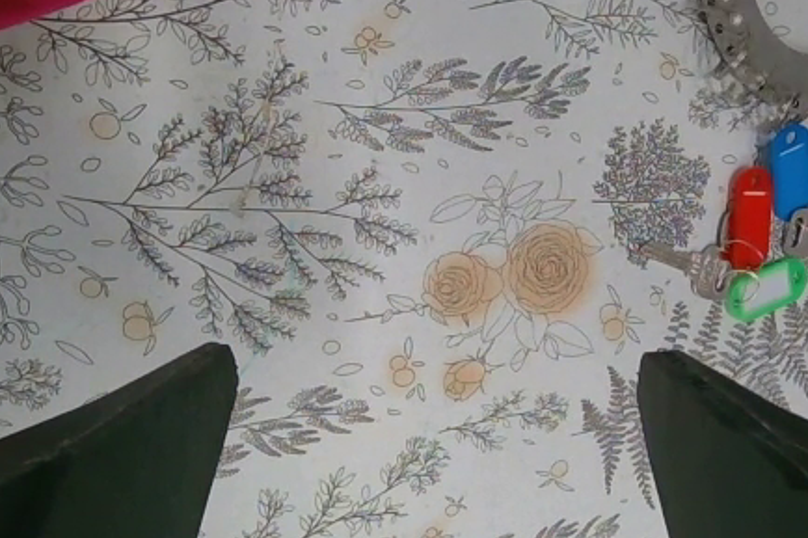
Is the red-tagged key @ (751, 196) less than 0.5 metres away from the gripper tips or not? yes
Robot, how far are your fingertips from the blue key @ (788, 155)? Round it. ~0.25 metres
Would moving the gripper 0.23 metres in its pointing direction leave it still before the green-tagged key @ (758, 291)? no
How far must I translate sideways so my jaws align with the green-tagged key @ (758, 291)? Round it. right: 0.15 metres
